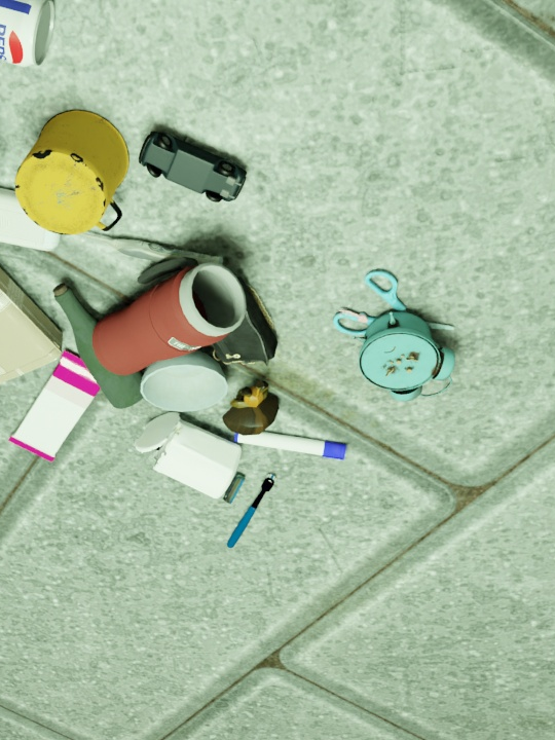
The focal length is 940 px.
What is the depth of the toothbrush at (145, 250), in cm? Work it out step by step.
Edges: (85, 234), (222, 264)
Physical size parallel to the image plane ≈ 16.0 cm
Size in pixels = √((222 - 85)² + (264 - 234)²) = 140 px
Depth = focal length × physical size / size in pixels = 940 × 16.0 / 140 = 107.4 cm
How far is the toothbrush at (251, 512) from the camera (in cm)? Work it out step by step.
Edges: (274, 473), (229, 547)
Physical size parallel to the image plane ≈ 12.1 cm
Size in pixels = √((274 - 229)² + (547 - 473)²) = 87 px
Depth = focal length × physical size / size in pixels = 940 × 12.1 / 87 = 130.7 cm
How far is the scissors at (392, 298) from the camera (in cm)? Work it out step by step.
Edges: (334, 326), (453, 327)
Physical size parallel to the image plane ≈ 13.4 cm
Size in pixels = √((453 - 334)² + (327 - 326)²) = 119 px
Depth = focal length × physical size / size in pixels = 940 × 13.4 / 119 = 105.8 cm
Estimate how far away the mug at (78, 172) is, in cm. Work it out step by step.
Edges: (73, 109), (73, 234)
Physical size parallel to the image plane ≈ 13.1 cm
Size in pixels = 234 - 109 = 125 px
Depth = focal length × physical size / size in pixels = 940 × 13.1 / 125 = 98.5 cm
